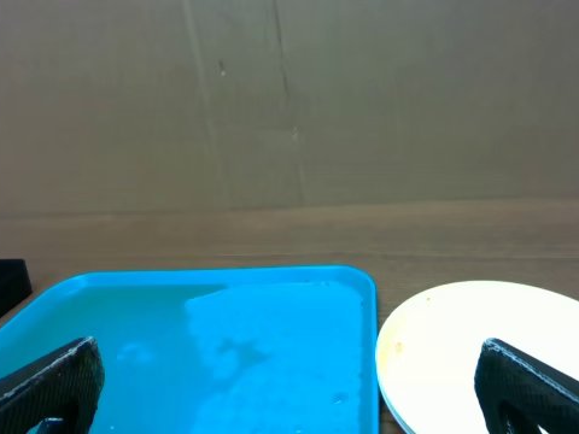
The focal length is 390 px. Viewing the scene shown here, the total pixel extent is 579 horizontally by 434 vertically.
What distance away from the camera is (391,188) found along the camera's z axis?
61.4cm

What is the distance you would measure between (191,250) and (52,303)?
0.616 ft

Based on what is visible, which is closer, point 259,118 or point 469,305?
point 469,305

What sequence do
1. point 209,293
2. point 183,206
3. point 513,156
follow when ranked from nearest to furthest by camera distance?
point 209,293
point 513,156
point 183,206

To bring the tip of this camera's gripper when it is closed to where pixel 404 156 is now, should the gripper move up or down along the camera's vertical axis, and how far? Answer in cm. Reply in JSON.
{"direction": "up", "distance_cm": 12.6}

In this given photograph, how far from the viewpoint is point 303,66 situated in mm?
573

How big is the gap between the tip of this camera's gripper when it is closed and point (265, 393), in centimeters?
24.8

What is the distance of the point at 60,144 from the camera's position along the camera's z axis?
0.744 m

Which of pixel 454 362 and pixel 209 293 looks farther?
pixel 209 293

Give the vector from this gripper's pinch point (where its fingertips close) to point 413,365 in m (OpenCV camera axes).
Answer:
(0.099, 0.084, 0.215)

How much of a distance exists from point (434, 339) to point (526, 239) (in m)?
0.222

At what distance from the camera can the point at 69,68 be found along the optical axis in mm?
672

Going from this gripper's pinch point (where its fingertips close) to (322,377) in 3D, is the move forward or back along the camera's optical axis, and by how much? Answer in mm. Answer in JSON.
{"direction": "forward", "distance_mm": 227}

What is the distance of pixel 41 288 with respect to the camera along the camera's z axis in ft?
1.769

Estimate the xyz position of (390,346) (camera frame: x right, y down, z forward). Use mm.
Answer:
(80, 103, 311)

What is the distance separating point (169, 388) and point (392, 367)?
189mm

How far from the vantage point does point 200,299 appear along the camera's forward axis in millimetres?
452

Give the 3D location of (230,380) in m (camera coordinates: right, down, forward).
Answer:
(-0.050, 0.140, 0.334)

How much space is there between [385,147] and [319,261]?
8.46 inches

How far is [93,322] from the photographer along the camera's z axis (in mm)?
445

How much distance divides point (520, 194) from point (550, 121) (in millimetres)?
108

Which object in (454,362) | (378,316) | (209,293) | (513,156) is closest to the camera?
(454,362)

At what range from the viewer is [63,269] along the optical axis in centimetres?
58.5

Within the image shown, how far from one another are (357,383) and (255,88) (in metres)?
0.456

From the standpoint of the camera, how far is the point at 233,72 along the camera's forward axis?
0.603 m

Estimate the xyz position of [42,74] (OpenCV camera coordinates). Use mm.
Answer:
(-442, -256, 692)

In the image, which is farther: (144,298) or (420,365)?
(144,298)
